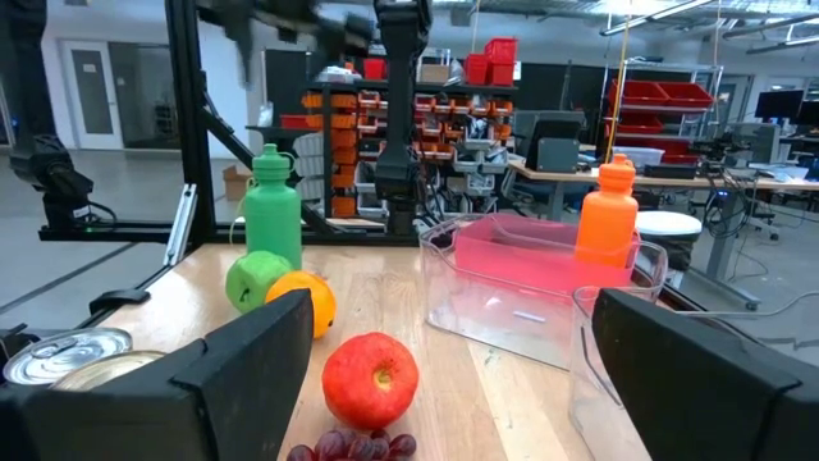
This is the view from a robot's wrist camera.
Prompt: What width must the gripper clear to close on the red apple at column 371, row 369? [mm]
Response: 70 mm

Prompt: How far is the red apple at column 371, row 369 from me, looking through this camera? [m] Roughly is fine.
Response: 0.30 m

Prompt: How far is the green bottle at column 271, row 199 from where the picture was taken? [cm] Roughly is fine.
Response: 50 cm

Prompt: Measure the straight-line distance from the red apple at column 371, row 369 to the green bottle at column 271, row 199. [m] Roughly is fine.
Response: 0.28 m

